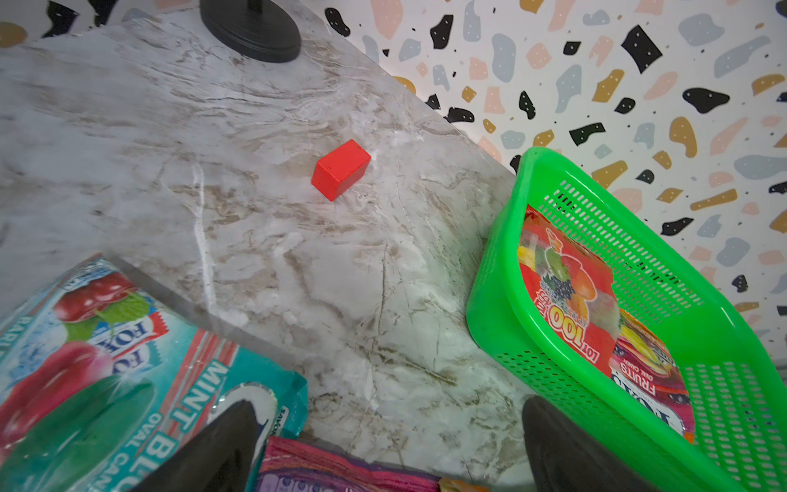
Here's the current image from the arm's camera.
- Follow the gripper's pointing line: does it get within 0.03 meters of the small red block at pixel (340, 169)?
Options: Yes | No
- No
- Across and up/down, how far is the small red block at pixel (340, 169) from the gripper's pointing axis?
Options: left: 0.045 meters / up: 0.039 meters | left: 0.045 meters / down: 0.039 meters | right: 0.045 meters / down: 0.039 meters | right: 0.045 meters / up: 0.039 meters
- left: 0.045 meters / up: 0.039 meters
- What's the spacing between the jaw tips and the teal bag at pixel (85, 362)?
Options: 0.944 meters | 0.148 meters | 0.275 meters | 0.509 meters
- 0.148 meters
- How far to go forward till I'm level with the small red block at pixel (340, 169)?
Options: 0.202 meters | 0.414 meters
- 0.202 meters
